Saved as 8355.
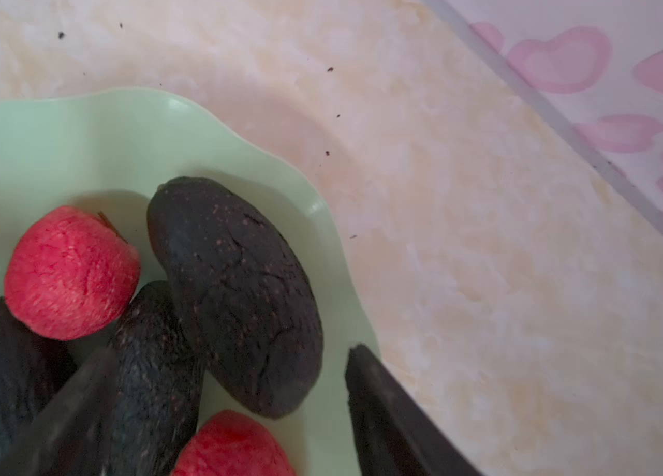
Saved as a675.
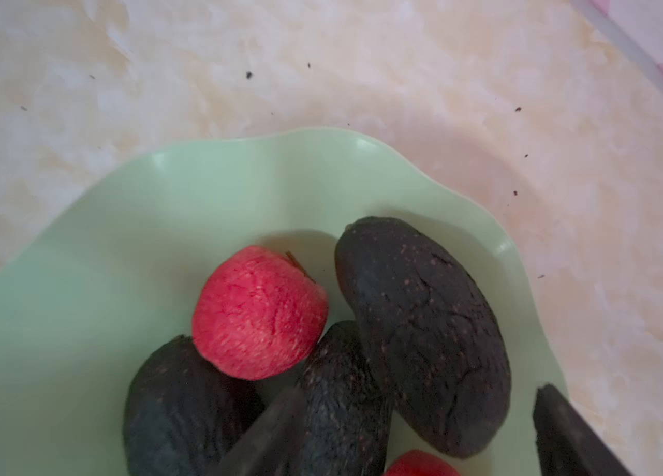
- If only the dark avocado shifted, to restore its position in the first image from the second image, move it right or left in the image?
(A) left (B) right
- (A) left
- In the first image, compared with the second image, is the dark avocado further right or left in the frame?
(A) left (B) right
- (A) left
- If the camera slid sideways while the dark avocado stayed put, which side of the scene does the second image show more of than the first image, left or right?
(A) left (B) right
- (A) left
